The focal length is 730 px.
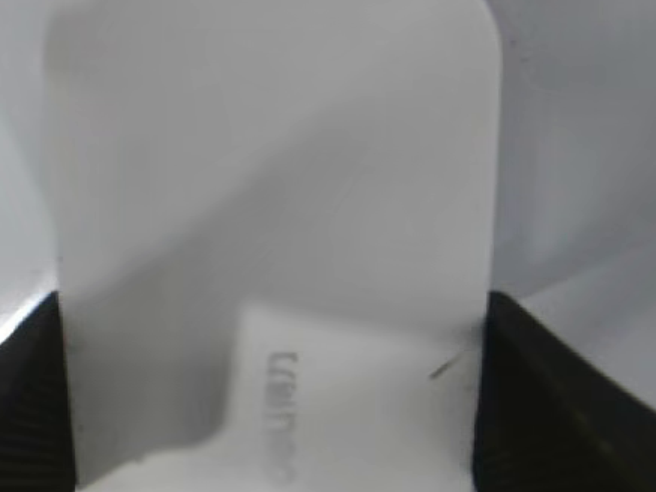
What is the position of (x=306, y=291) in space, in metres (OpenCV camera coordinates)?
(-0.003, 0.006, 0.103)

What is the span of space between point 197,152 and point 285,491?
5.2 centimetres

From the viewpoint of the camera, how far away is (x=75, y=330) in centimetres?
10.4

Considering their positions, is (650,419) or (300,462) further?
(300,462)

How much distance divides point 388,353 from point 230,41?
4.8cm

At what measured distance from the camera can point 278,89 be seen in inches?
3.77

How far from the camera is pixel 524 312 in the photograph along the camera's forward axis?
0.11m

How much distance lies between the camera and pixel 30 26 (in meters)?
0.12

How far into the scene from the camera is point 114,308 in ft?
0.34

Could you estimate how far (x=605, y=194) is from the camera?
0.445ft

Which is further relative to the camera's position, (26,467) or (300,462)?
(300,462)

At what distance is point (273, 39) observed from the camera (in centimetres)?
9.4

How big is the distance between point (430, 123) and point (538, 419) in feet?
0.13

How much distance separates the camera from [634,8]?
0.401ft

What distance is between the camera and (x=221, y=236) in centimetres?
10.0

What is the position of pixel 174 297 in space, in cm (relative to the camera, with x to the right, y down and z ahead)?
(-2.1, 0.7, 10.2)

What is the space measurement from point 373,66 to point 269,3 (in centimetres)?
1.6

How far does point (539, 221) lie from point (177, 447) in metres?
0.07

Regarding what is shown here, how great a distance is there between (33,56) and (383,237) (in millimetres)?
70

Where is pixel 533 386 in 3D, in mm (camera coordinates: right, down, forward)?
(25, 17, 93)
